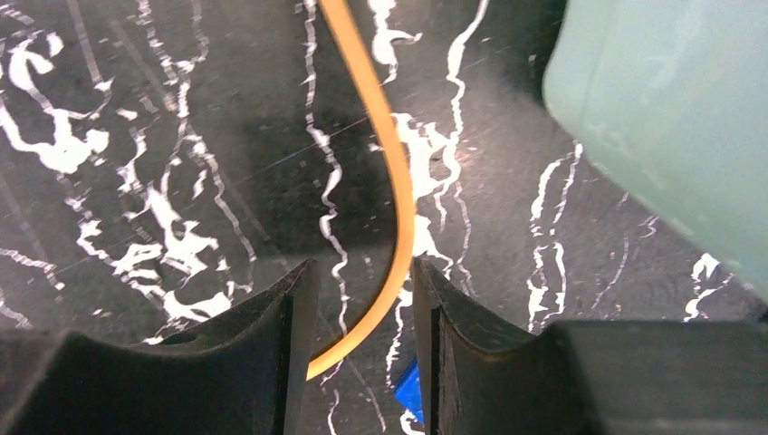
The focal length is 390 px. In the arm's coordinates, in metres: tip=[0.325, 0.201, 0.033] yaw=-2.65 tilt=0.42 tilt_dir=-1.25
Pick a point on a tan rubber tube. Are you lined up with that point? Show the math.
Tan rubber tube: at (401, 178)
Going straight down, the gripper lands at: (361, 241)
Error right in the image ≈ 0.016 m
Error up in the image ≈ 0.029 m
Image right, in the arm's axes = (cos(yaw), sin(yaw)) = (cos(-2.65), sin(-2.65)) = (-0.882, -0.472)
Image up, in the arm's axes = (-sin(yaw), cos(yaw)) = (0.472, -0.882)
Move = error right × image right + error up × image up = 0.016 × (-0.882, -0.472) + 0.029 × (0.472, -0.882) = (0.000, -0.033) m
Goal = tip + move = (0.325, 0.201) + (0.000, -0.033) = (0.325, 0.168) m
Length of the move = √(0.000² + (-0.033)²) = 0.033 m
Lined up (within 0.02 m)? 0.033 ≥ 0.02, so no
